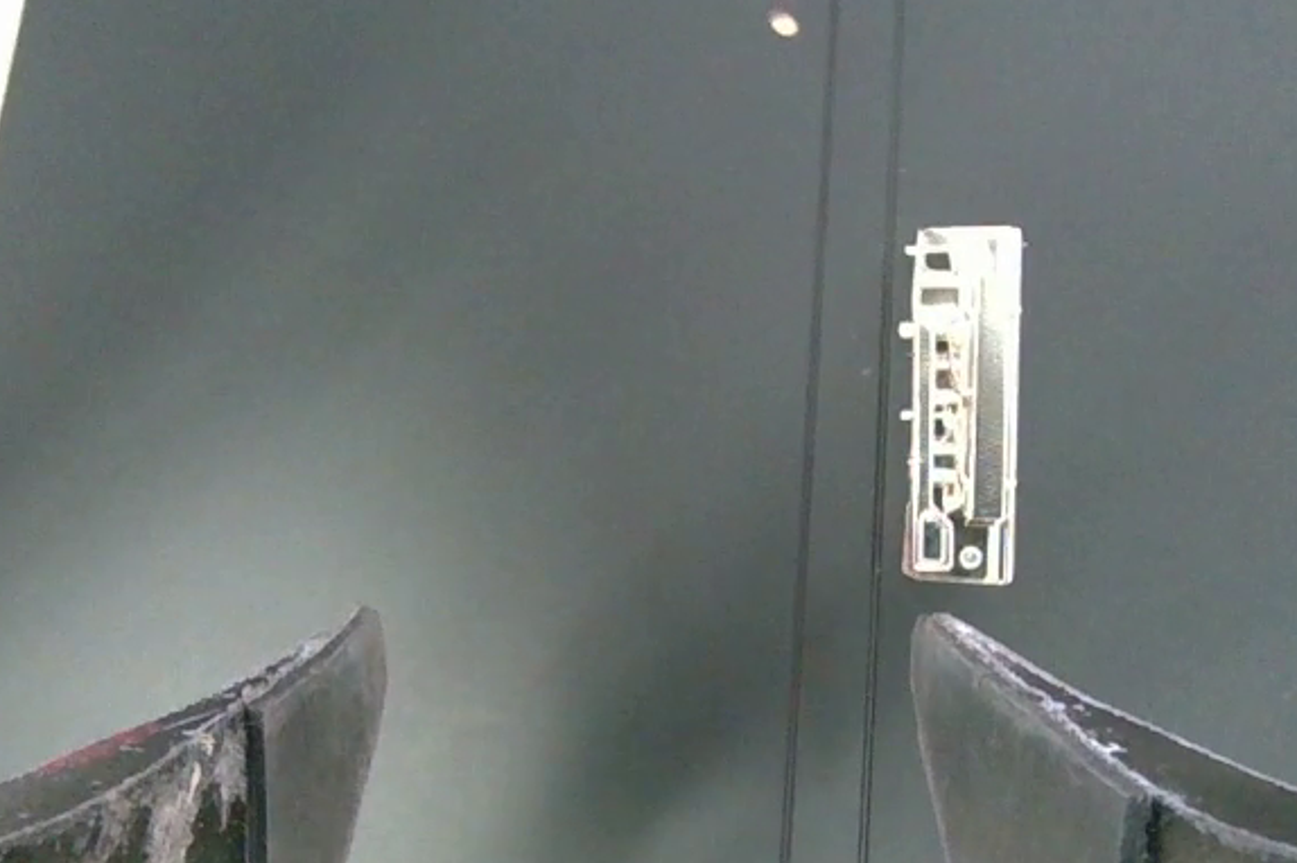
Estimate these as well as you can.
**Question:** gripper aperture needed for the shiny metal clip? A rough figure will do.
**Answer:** 3 centimetres

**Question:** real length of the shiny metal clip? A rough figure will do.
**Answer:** 10 centimetres

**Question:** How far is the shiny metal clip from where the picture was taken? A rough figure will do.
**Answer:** 26 centimetres

